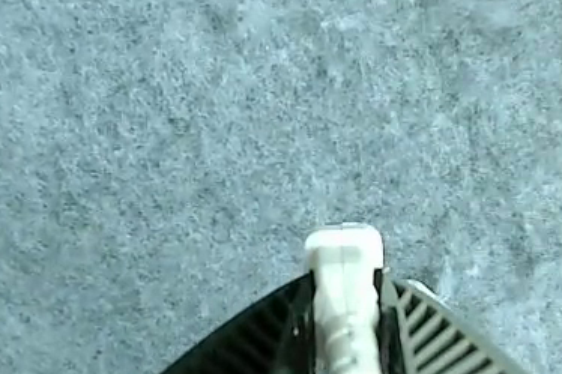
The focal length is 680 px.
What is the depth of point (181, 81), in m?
0.18
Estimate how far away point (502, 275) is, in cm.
21.3
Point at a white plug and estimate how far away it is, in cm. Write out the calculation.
Position in the image: (344, 323)
Edges: (316, 323), (379, 316)
Apparent size = √((379 − 316)² + (323 − 316)²) = 63 px
Real size ≈ 1.2 cm
Distance = focal length × real size ÷ apparent size = 680 × 1.2 ÷ 63 = 13.0 cm
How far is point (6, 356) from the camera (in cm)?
20.7
